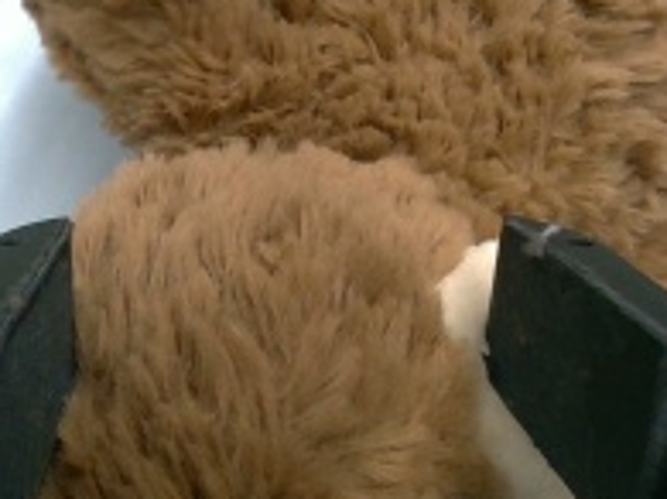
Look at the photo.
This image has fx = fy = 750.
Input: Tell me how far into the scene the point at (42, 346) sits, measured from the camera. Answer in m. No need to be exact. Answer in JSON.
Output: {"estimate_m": 0.08}
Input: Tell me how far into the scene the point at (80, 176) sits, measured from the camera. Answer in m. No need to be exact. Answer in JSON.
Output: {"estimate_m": 0.25}
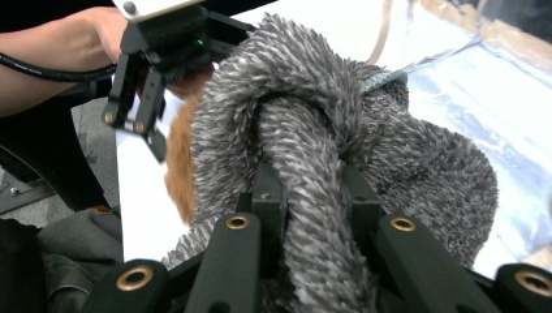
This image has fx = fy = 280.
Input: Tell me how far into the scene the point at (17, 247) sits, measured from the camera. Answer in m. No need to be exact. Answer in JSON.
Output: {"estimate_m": 0.27}
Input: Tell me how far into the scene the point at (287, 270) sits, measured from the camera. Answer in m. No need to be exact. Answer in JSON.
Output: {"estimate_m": 0.07}
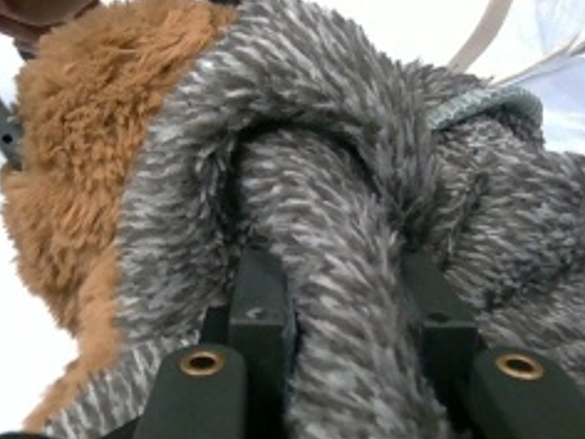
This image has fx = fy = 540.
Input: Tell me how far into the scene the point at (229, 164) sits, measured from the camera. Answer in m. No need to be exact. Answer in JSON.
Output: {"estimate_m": 0.09}
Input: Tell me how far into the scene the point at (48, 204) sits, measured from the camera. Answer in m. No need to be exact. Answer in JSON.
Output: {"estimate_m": 0.16}
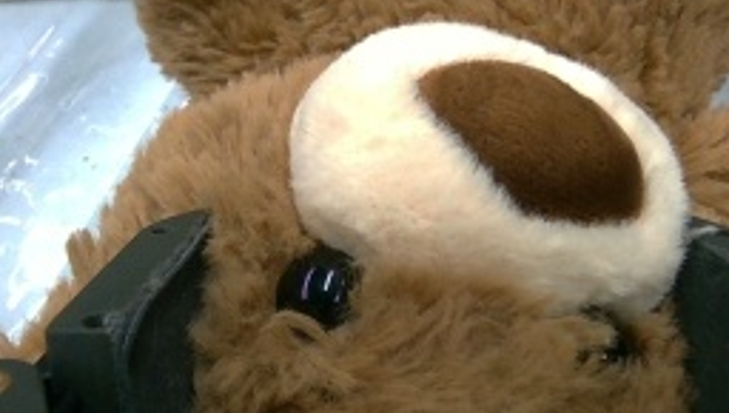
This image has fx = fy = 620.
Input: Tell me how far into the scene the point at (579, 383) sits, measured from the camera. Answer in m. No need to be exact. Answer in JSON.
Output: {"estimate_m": 0.08}
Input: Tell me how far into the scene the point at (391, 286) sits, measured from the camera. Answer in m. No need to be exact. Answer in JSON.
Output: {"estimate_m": 0.09}
